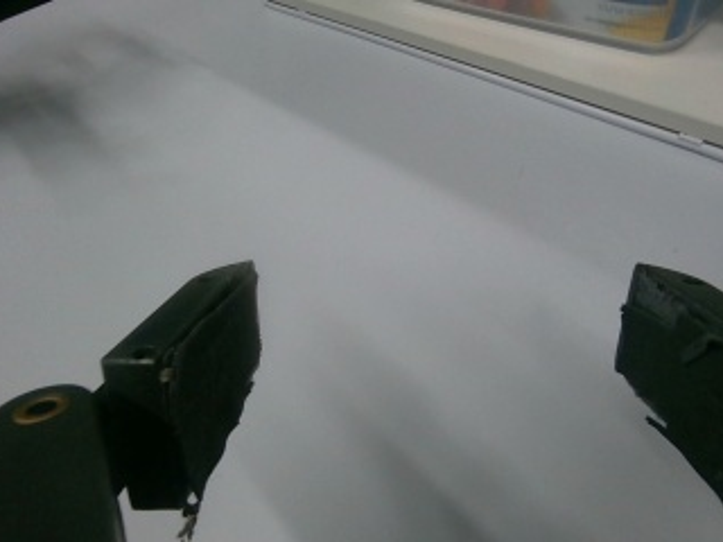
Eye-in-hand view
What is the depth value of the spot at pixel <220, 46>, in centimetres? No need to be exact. 36
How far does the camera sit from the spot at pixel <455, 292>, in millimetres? 185
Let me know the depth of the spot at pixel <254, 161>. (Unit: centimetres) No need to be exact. 26
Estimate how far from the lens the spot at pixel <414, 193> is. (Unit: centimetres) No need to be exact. 22
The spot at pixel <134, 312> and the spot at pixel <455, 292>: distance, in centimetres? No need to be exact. 13
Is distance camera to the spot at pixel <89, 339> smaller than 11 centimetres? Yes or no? No.
